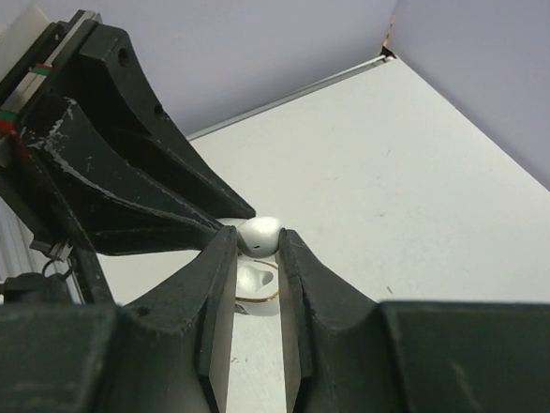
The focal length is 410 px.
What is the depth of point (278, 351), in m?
0.53
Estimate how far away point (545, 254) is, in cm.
62.0
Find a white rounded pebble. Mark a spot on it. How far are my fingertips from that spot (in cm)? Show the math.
Where the fingertips would meet: pixel (256, 237), depth ≈ 14.9 cm
White rounded pebble: pixel (258, 230), depth ≈ 14.3 cm
Forward = object depth - fingertip depth = 14.3 - 14.9 = -0.6 cm
Right of the fingertips ≈ 0.1 cm
Down from the fingertips ≈ -0.3 cm
Distance = sqrt(forward^2 + right^2 + down^2) = sqrt((-0.6)^2 + 0.1^2 + (-0.3)^2) = 0.7 cm
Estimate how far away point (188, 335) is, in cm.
4.8
